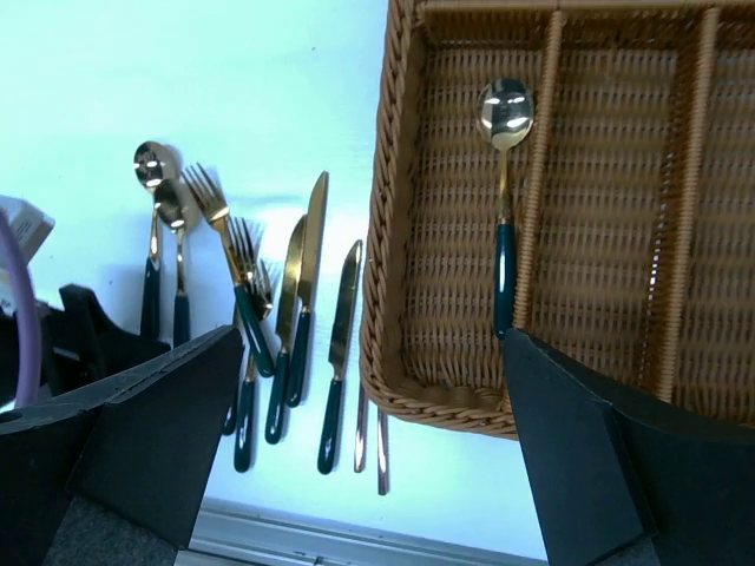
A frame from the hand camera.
finger-to-spoon located at (504, 103) gap ... 230 mm
end effector lateral offset to the fork located at (208, 195) ... left: 151 mm
lateral move to align with the wicker tray located at (632, 170) ... right: 174 mm
